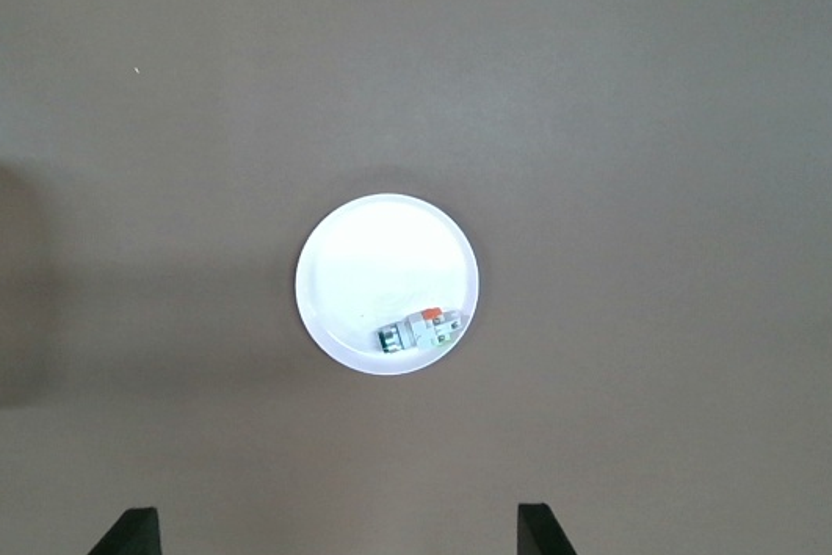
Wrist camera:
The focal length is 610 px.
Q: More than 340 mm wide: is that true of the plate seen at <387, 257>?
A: no
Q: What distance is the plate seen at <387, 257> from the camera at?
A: approx. 62.6 cm
